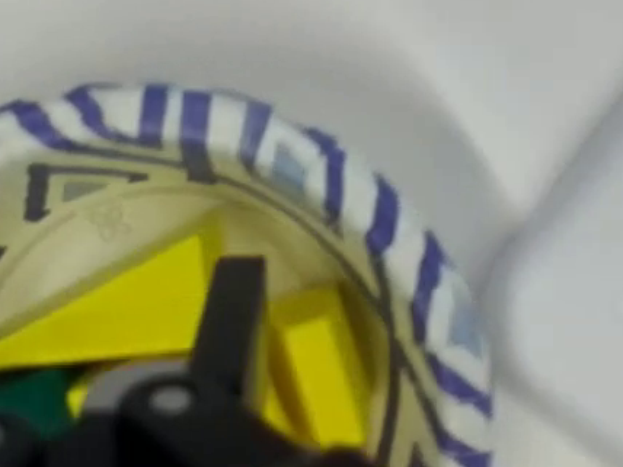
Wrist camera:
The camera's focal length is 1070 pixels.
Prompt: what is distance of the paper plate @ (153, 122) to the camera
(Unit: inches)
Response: 8.3 inches

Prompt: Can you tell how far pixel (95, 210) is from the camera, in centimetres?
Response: 25.0 centimetres

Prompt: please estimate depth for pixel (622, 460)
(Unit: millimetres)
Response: 262 millimetres

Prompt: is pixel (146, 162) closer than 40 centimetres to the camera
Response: yes

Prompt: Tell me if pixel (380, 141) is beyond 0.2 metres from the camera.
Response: yes

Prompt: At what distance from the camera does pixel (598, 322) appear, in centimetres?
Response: 25.3 centimetres

